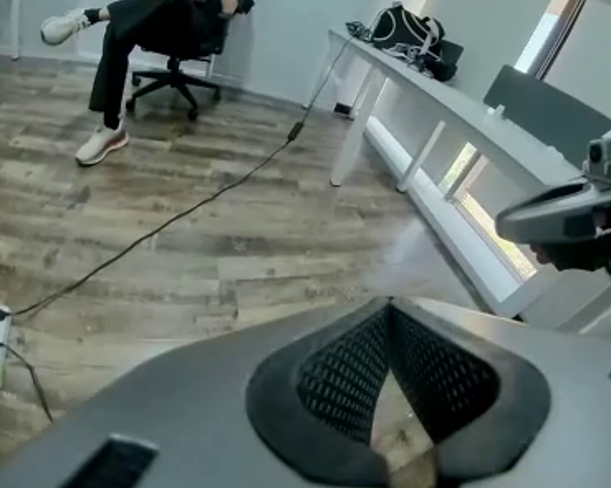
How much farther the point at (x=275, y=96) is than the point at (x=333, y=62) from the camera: 30 cm.
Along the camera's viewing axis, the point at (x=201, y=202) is 107 cm out.
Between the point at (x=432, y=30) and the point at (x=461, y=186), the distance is 107 cm.
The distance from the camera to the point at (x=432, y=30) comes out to 102 cm.
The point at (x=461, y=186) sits 141 cm from the camera.
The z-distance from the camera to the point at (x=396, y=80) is 77 cm.
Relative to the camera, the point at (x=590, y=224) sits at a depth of 11 cm.
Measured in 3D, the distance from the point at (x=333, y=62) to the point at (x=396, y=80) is 132 cm.
